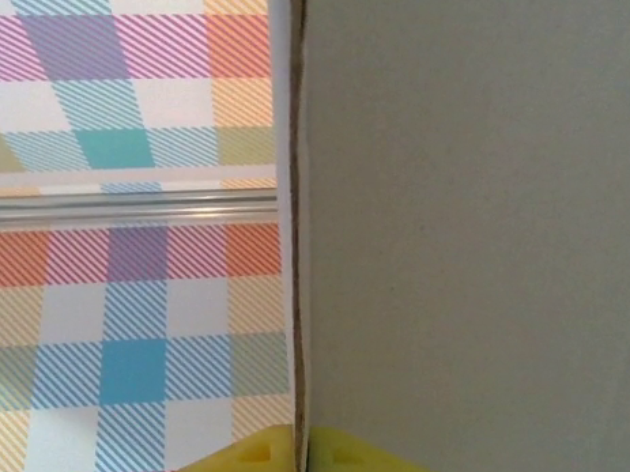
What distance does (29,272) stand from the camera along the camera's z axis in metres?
0.756

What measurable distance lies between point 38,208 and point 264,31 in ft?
1.497

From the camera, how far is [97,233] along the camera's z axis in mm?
794

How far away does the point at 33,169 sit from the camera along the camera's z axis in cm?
71.5

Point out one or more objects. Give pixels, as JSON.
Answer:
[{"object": "box", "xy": [504, 199]}]

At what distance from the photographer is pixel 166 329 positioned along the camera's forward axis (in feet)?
2.437

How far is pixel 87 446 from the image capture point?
66.5cm

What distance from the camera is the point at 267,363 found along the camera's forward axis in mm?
738

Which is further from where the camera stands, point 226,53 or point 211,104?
point 211,104

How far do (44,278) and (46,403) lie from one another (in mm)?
180

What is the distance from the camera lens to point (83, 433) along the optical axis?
0.672 m

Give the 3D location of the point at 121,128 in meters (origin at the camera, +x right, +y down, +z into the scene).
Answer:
(-0.242, -0.134, 0.662)

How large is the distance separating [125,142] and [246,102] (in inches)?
6.77

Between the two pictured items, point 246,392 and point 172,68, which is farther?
point 246,392

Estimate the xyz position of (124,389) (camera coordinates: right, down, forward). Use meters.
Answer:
(-0.256, 0.207, 0.701)

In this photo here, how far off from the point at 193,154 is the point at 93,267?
230 mm

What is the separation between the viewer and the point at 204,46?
1.836 ft

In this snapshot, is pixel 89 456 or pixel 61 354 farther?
pixel 61 354
